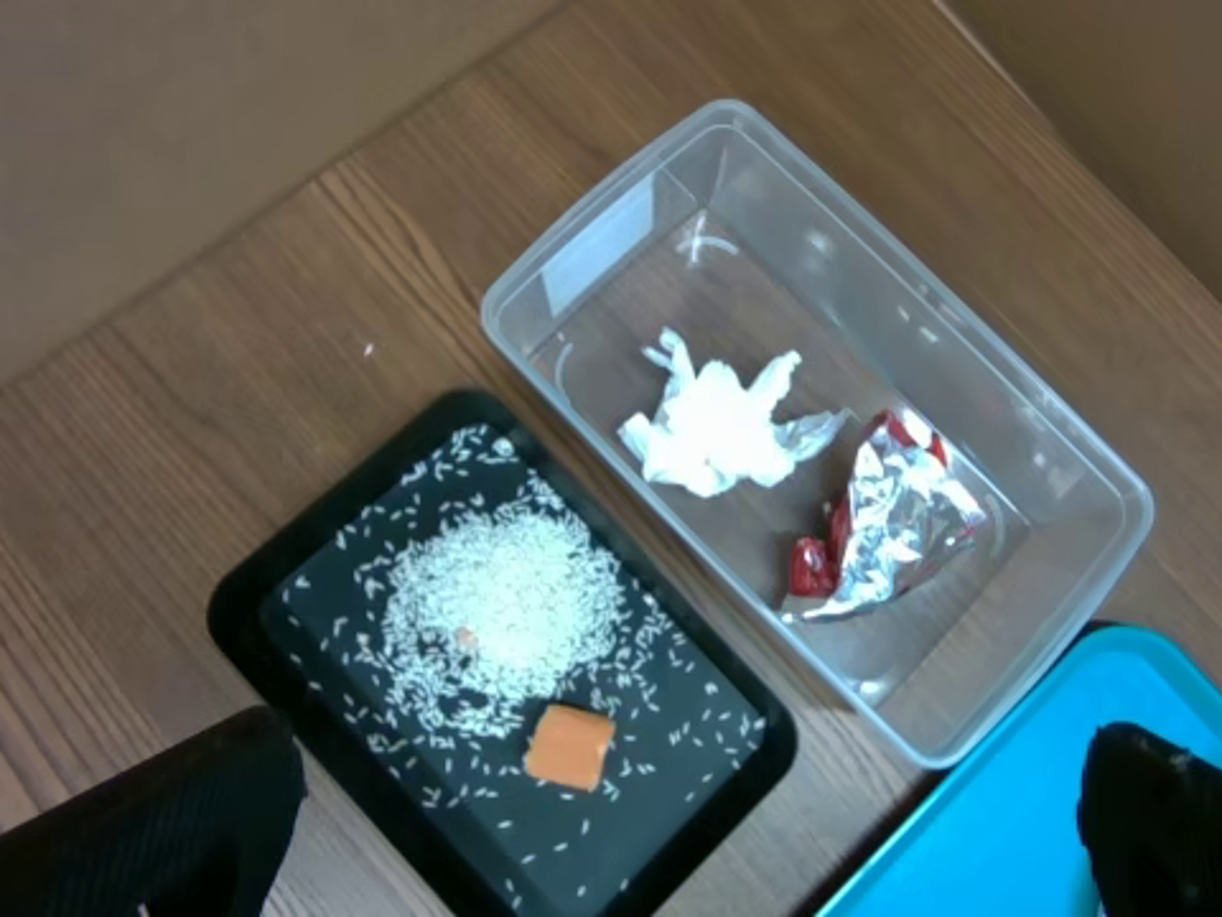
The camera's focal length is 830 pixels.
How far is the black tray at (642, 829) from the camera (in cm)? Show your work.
Physical size: about 19.8 cm
Edges: (365, 811), (643, 556)
Size in the image = sqrt((643 - 365)^2 + (811 - 556)^2) = 377 px
Distance = focal length * physical size / size in the image = 830 * 19.8 / 377 = 43.6 cm
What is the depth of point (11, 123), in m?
0.341
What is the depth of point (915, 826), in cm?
45.7
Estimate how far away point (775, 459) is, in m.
0.460
